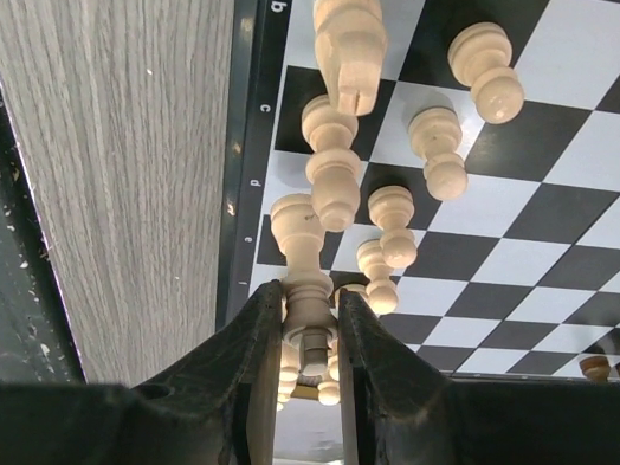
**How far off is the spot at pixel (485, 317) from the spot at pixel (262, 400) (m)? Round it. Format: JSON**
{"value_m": 0.20}

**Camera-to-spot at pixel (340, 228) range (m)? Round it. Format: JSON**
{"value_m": 0.13}

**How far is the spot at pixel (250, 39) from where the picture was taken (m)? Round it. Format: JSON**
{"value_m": 0.14}

